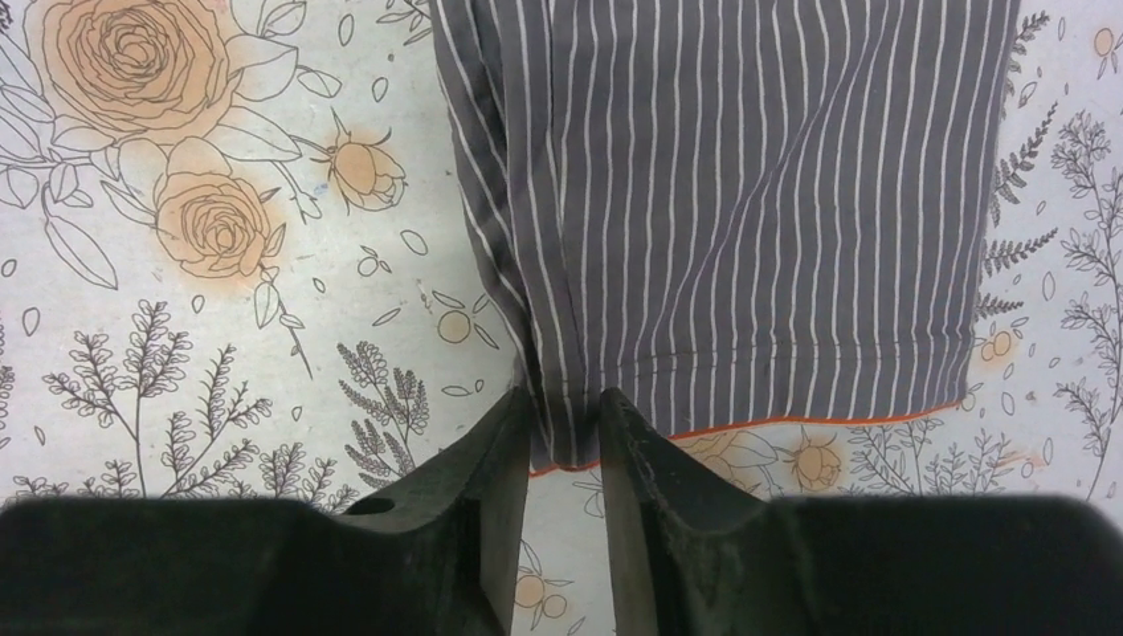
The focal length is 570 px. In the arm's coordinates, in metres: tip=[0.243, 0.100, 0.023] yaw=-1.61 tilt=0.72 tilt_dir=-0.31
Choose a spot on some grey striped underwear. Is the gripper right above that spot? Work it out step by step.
Grey striped underwear: pixel (727, 151)
Where the gripper would land: (555, 383)
Gap right in the image ≈ 0.051 m
Gap up in the image ≈ 0.063 m
Image right, in the arm's axes = (cos(yaw), sin(yaw)) = (cos(-1.61), sin(-1.61)) = (-0.039, -0.999)
Image up, in the arm's axes = (-sin(yaw), cos(yaw)) = (0.999, -0.039)
Move = gap right × image right + gap up × image up = 0.051 × (-0.039, -0.999) + 0.063 × (0.999, -0.039) = (0.061, -0.053) m
New position = tip + move = (0.243, 0.100) + (0.061, -0.053) = (0.304, 0.047) m
Distance to move = √(0.061² + (-0.053)²) = 0.081 m
Lined up (within 0.02 m)? 0.081 ≥ 0.02, so no
